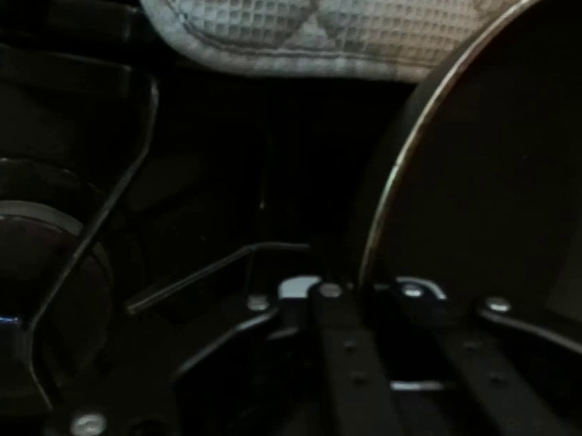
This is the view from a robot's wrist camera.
Question: distance from point (252, 30) to point (416, 58)?
(A) 15.5 cm
(B) 1.7 cm
(C) 3.5 cm
(D) 7.4 cm
Answer: D

Question: Which sits further from the lens, point (362, 241) or point (373, 46)?
(A) point (362, 241)
(B) point (373, 46)
Answer: B

Question: Between point (252, 30) and point (416, 58), which is at greater depth?
(A) point (252, 30)
(B) point (416, 58)
Answer: B

Question: Which is the more distant of point (13, 104) and point (504, 95)?
(A) point (504, 95)
(B) point (13, 104)
Answer: B

Question: Give an estimate of the distance between point (13, 104) and point (70, 16).
(A) 9.4 cm
(B) 5.0 cm
(C) 2.6 cm
(D) 1.4 cm
Answer: B

Question: I'm wondering how far point (373, 46) is from point (504, 95).
(A) 2.8 cm
(B) 10.4 cm
(C) 5.4 cm
(D) 1.5 cm
Answer: C

Question: i need the depth for point (70, 16)
(A) 10.9 cm
(B) 19.2 cm
Answer: B

